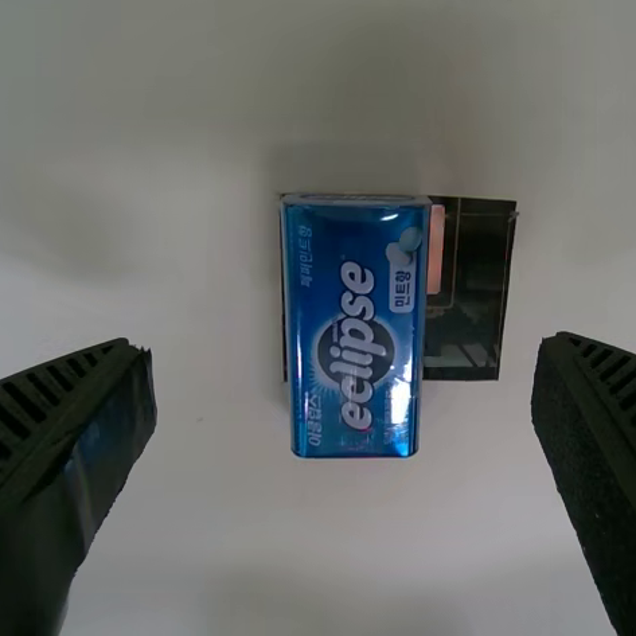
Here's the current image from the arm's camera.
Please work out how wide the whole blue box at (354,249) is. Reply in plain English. Around 3.7 centimeters, I'd say.
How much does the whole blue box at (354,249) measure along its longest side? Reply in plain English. Best guess, 7.4 centimeters.
